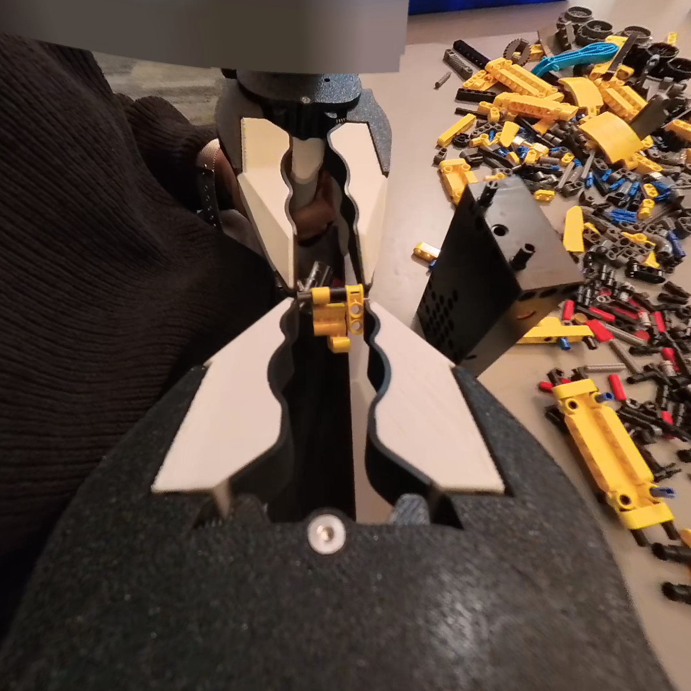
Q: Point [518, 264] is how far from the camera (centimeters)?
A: About 11 cm
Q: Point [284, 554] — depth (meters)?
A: About 0.05 m
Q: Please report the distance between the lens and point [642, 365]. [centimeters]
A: About 21 cm
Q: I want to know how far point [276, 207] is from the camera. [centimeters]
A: About 15 cm
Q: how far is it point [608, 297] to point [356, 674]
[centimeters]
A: About 27 cm
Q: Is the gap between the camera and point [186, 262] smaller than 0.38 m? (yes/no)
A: Yes
